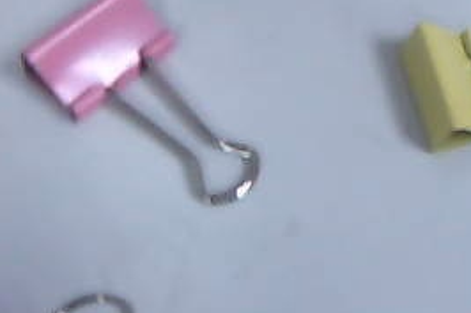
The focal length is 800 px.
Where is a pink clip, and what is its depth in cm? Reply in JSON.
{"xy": [101, 46], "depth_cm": 15.2}
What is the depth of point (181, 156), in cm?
15.1
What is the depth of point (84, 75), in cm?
15.0
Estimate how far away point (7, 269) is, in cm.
13.9
